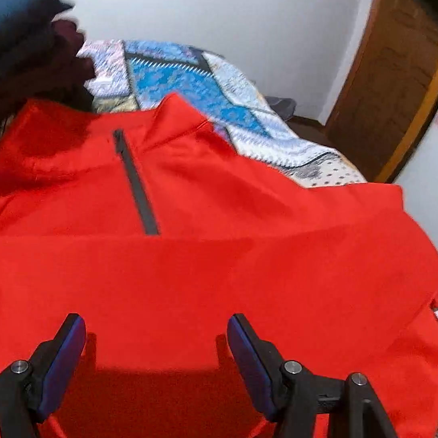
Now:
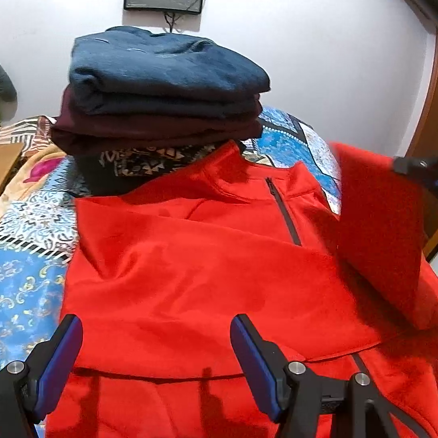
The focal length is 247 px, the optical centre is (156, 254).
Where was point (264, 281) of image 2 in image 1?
hidden
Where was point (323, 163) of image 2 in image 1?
[236, 93]
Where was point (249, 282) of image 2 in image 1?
[46, 327]
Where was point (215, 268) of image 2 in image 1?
[2, 312]
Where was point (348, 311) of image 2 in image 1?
hidden
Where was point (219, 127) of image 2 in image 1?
[0, 91]
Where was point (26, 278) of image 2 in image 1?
out of view
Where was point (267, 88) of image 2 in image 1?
[59, 6]
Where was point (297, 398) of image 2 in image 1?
on the gripper
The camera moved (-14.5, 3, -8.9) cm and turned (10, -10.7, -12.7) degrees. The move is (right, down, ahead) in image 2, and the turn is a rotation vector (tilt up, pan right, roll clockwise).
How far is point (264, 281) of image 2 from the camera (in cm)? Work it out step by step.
Same point in image 1: hidden, so can't triangulate
Depth ≈ 23.1 cm
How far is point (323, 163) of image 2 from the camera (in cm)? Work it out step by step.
Same point in image 1: (236, 93)
Lens distortion: too large to triangulate
Depth ≈ 57.2 cm
